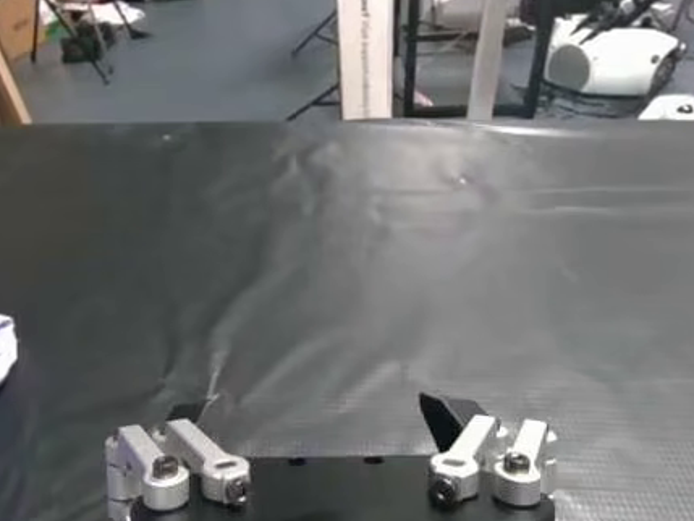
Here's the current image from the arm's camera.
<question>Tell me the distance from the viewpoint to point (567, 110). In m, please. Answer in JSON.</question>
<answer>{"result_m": 2.45}</answer>
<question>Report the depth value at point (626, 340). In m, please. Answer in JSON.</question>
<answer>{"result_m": 0.31}</answer>
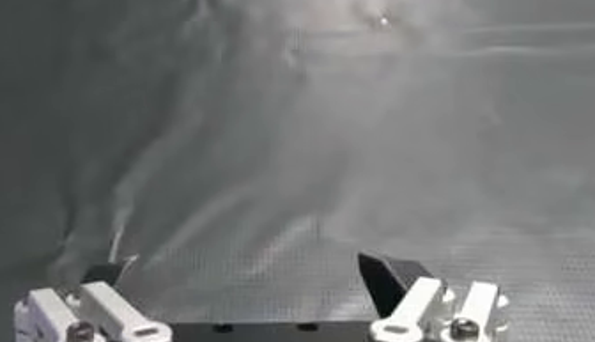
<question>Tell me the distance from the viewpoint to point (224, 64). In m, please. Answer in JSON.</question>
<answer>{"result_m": 0.40}</answer>
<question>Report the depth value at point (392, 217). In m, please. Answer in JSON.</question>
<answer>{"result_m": 0.31}</answer>
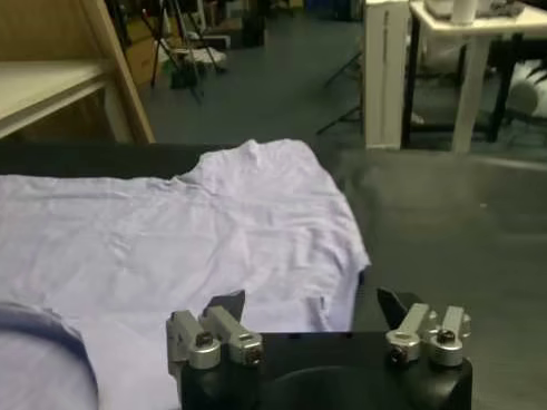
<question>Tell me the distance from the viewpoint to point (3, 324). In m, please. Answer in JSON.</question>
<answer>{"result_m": 0.30}</answer>
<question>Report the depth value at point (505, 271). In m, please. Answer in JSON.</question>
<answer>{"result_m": 0.30}</answer>
